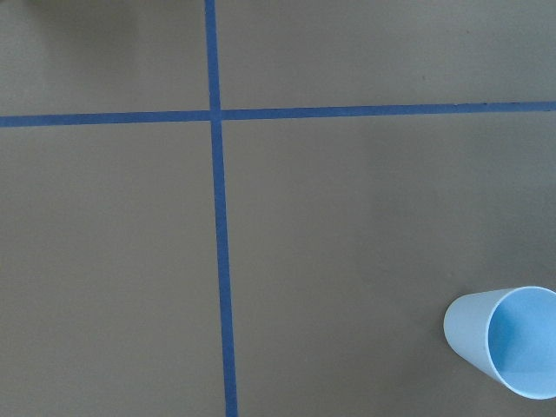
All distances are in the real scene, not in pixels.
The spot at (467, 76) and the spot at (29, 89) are 0.41 metres apart.
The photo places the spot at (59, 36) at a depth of 0.36 metres.
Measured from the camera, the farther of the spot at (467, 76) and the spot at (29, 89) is the spot at (467, 76).
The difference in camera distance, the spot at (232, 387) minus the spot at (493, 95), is -0.07 metres.
